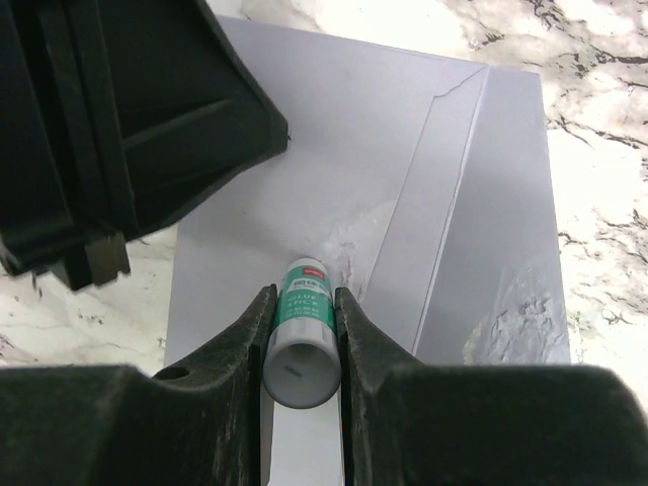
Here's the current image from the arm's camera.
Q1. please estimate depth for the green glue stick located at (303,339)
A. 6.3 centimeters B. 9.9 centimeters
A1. B. 9.9 centimeters

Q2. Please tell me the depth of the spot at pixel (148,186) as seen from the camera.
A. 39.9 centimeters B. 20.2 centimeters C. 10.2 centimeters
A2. C. 10.2 centimeters

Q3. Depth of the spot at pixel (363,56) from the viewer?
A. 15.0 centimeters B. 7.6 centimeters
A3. A. 15.0 centimeters

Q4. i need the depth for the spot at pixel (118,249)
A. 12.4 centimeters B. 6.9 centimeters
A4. B. 6.9 centimeters

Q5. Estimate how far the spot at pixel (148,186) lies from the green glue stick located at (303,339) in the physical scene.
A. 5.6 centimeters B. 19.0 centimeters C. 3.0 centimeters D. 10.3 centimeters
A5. A. 5.6 centimeters

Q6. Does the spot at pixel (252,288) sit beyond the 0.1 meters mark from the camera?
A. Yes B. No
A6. A. Yes

